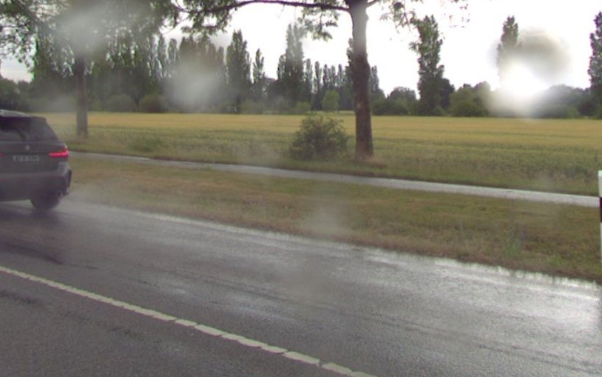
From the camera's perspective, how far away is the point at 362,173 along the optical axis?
61.1ft

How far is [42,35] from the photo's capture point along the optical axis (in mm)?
26845

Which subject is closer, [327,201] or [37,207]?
[37,207]

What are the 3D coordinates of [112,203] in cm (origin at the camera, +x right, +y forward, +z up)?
(-233, 909, -17)

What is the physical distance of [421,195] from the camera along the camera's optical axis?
1338 centimetres

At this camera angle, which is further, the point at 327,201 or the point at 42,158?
the point at 327,201

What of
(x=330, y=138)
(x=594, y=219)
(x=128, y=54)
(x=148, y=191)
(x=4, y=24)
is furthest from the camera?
(x=128, y=54)

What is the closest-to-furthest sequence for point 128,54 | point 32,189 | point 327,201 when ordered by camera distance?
point 32,189 < point 327,201 < point 128,54

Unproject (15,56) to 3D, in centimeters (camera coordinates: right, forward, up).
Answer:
(-1211, 3019, 536)

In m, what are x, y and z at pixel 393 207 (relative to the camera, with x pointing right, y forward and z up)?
(1.47, 12.11, -0.26)

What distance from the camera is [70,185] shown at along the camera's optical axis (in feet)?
28.6

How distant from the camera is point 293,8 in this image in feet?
67.9

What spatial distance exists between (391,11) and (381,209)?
39.7 ft

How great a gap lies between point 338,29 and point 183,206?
1393 centimetres

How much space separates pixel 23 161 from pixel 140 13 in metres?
15.7

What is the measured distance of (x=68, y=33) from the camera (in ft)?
101

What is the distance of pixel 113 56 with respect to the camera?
28.9 meters

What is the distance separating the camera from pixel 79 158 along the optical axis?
28.7 ft

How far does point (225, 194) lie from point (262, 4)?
8938mm

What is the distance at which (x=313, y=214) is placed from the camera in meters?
11.6

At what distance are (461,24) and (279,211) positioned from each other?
491 inches

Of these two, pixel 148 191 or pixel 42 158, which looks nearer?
pixel 42 158

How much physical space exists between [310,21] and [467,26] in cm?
505
